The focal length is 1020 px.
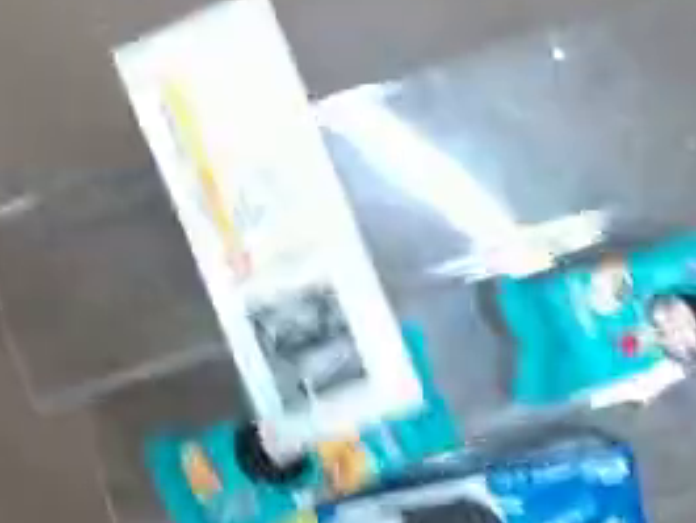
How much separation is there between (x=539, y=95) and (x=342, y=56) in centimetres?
15.8

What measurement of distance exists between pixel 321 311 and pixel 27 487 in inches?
14.39

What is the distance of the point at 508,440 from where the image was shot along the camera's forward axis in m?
0.480

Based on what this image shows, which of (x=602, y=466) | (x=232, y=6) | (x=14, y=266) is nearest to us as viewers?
(x=232, y=6)

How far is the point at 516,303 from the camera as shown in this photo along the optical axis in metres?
0.418

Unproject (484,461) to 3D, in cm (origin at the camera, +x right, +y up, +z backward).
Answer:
(6.1, -9.1, -46.9)

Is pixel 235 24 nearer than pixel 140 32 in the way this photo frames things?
Yes

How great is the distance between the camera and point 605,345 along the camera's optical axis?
410mm

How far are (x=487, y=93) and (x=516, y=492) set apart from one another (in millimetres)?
180

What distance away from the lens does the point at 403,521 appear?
0.454m

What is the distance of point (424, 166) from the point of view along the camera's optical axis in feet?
1.279

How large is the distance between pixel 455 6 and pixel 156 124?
334 millimetres

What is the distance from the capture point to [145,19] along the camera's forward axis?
0.517m

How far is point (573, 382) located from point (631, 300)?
0.039 m

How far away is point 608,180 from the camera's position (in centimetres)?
39.0

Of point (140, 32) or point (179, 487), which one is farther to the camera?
point (140, 32)

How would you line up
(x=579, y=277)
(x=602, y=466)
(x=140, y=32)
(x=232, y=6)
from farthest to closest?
(x=140, y=32) > (x=602, y=466) > (x=579, y=277) > (x=232, y=6)

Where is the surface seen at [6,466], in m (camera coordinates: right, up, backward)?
(-0.183, -0.110, -0.526)

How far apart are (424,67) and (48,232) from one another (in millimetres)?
226

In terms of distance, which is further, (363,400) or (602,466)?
(602,466)

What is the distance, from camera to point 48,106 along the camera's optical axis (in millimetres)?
516

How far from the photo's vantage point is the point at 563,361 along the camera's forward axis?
1.359 ft

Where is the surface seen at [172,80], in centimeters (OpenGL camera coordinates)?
(-3.8, 3.9, -21.8)
